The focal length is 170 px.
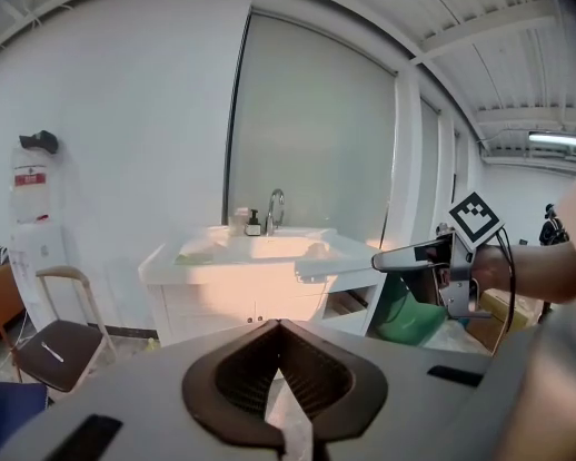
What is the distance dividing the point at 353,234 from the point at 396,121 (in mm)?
1287

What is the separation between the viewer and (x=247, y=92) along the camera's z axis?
0.906m

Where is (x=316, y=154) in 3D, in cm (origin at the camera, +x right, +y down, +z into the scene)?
(20.9, -55.2, 115.4)

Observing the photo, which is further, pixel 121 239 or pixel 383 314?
pixel 383 314

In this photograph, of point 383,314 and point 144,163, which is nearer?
point 144,163

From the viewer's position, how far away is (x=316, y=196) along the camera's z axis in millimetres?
1214

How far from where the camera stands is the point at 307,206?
1.203 m

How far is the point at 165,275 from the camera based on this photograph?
1.227 feet

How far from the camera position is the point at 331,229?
1152mm

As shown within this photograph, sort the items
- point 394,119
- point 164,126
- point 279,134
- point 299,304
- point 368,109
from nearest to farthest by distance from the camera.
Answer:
point 299,304 < point 164,126 < point 279,134 < point 368,109 < point 394,119

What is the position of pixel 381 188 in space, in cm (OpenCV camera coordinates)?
(88.6, -39.3, 146.2)

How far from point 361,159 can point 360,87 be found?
70.4cm

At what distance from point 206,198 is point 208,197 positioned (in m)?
0.013

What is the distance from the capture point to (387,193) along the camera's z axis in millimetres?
1506

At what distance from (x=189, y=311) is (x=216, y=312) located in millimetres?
85

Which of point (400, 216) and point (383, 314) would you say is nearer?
point (383, 314)

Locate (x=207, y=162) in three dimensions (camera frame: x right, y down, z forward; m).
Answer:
(-0.419, -0.363, 0.789)

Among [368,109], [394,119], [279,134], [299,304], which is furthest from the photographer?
[394,119]

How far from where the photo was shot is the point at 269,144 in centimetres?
102.5

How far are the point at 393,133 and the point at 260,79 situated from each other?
1339 millimetres

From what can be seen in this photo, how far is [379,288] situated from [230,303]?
0.707 metres

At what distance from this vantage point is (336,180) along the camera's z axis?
4.121 ft

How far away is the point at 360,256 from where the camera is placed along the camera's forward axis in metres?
0.680
